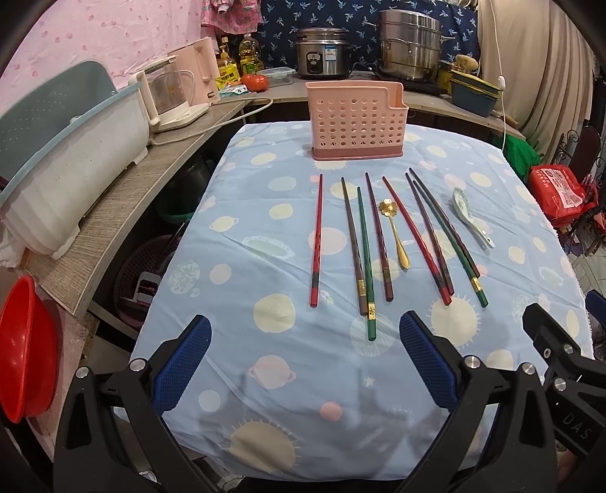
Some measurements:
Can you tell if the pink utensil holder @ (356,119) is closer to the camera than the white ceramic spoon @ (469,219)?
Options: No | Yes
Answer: No
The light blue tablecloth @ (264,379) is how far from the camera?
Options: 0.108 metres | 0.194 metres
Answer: 0.194 metres
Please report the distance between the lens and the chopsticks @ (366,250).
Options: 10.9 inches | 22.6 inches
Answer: 10.9 inches
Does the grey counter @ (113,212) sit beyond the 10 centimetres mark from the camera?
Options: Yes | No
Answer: Yes
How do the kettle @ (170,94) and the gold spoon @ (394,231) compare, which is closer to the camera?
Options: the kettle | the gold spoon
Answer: the gold spoon
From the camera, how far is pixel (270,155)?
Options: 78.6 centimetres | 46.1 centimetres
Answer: 46.1 centimetres
